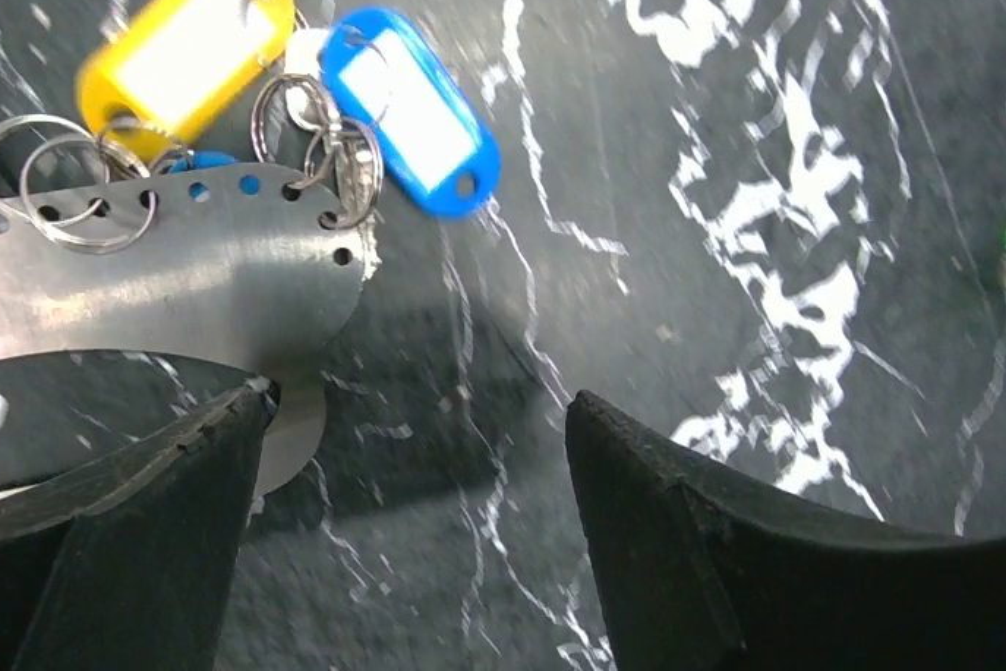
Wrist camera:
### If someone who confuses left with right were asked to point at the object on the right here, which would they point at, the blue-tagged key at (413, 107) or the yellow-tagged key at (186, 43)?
the yellow-tagged key

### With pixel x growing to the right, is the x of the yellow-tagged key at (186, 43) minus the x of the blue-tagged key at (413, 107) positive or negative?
negative

